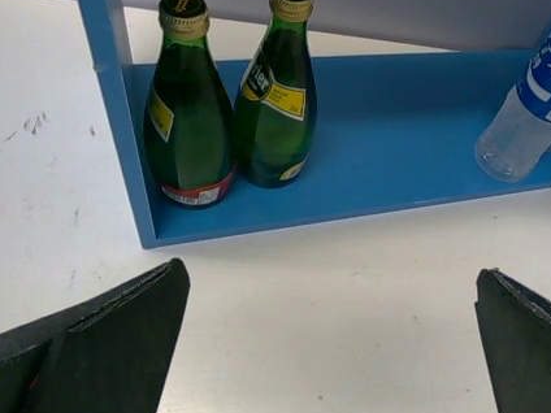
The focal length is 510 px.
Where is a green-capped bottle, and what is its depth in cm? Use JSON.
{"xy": [189, 122], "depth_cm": 34.9}
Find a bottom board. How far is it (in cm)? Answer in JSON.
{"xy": [402, 117], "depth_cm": 55.1}
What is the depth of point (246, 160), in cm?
43.2
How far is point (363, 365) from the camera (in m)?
0.411
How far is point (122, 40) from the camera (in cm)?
29.0
